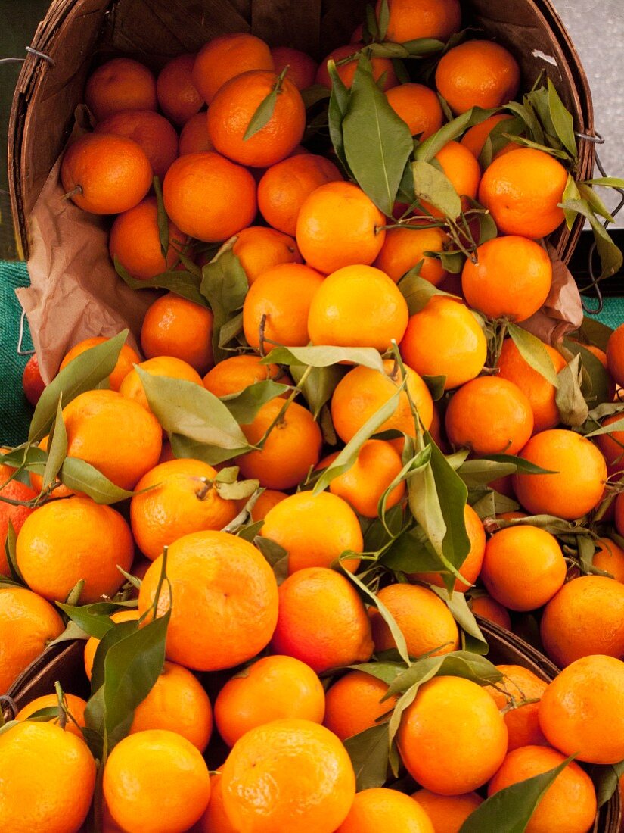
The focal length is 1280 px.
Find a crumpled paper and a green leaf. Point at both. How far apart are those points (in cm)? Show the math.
Crumpled paper: pixel (73, 281), depth: about 81.6 cm
Green leaf: pixel (375, 139), depth: about 77.5 cm
Gap across the image: about 20.7 cm
Depth gap = 81.6 - 77.5 = 4.1 cm
Straight-line distance = sqrt(gap across the image^2 + depth gap^2) = sqrt(20.7^2 + 4.1^2) = 21.1 cm
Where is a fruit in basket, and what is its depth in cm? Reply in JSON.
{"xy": [214, 600], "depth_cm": 57.8}
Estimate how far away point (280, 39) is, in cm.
88.7
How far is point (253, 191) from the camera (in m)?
0.814
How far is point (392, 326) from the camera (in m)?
0.699
